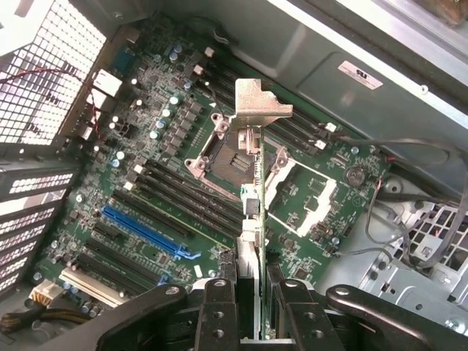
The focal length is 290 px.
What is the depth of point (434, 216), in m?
0.303
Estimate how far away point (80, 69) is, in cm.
24.7
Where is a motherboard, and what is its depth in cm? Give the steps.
Pixel: (153, 211)
Edges: (89, 141), (337, 250)
Span in the image = sqrt((337 - 89)^2 + (250 - 141)^2) = 271 px
Actual span ≈ 29.1 cm
Distance = focal length * actual span / span in the image = 290 * 29.1 / 271 = 31.1 cm
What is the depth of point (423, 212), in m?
0.322
